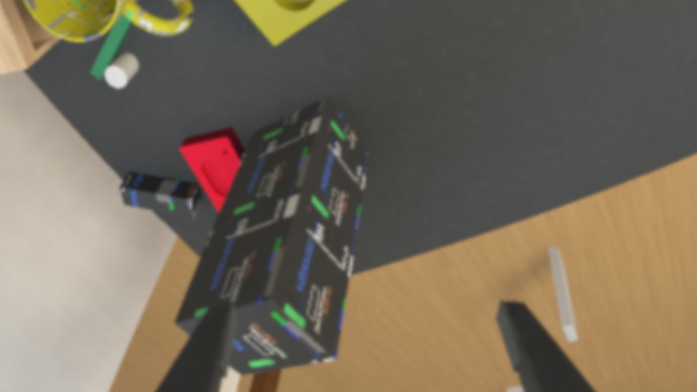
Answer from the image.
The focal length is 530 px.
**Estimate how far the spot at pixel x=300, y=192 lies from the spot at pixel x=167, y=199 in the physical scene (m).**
0.199 metres.

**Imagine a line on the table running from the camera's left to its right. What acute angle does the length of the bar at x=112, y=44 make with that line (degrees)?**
51 degrees.

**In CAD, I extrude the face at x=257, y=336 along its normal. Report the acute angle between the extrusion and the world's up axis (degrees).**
0 degrees.

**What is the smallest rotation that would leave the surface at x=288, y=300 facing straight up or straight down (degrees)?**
89 degrees.

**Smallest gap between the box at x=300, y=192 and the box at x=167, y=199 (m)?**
0.084 metres.

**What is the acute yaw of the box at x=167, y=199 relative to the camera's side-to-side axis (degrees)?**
5 degrees.

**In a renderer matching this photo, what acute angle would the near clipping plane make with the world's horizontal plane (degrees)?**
43 degrees.

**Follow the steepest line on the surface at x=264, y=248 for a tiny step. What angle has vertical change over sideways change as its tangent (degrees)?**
90 degrees.

